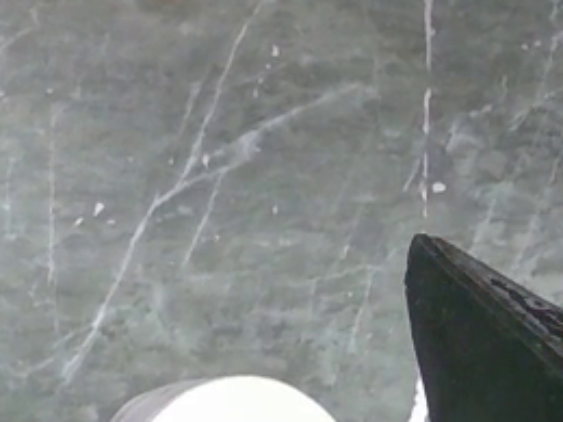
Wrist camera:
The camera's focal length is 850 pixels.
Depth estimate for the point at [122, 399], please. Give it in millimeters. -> 443
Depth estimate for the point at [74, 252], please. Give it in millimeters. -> 450
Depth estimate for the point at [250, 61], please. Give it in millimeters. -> 504
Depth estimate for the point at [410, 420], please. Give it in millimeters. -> 488
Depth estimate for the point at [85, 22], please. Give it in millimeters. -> 477
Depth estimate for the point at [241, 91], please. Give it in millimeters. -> 498
